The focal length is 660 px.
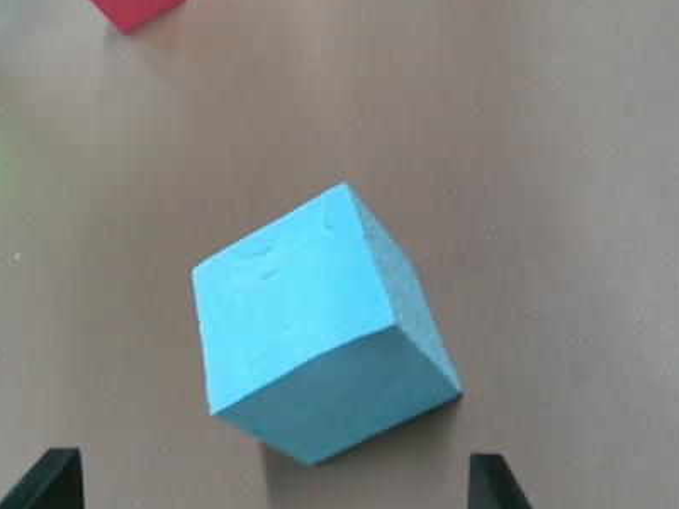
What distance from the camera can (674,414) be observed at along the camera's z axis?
0.193 metres

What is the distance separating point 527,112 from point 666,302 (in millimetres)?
99

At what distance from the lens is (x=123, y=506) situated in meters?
0.268

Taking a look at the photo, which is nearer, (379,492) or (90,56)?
(379,492)

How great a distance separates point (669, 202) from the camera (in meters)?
0.224

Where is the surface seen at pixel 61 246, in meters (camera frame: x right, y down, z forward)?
(-0.160, -0.005, 0.374)

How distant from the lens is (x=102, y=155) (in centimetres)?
40.2

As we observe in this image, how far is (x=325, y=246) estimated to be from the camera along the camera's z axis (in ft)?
0.672

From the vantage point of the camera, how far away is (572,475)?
19.8 centimetres

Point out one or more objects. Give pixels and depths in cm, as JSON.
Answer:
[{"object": "block", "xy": [323, 324], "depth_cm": 19.1}]

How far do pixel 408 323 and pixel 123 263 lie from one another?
198mm

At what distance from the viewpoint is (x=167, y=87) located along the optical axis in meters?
0.406

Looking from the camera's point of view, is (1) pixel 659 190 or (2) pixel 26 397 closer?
(1) pixel 659 190

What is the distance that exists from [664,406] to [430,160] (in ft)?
0.436

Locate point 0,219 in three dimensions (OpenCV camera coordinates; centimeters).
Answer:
(-22.1, -2.3, 42.1)

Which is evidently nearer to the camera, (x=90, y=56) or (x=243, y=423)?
(x=243, y=423)

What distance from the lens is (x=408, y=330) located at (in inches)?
7.58

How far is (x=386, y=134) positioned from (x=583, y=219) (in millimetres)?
101
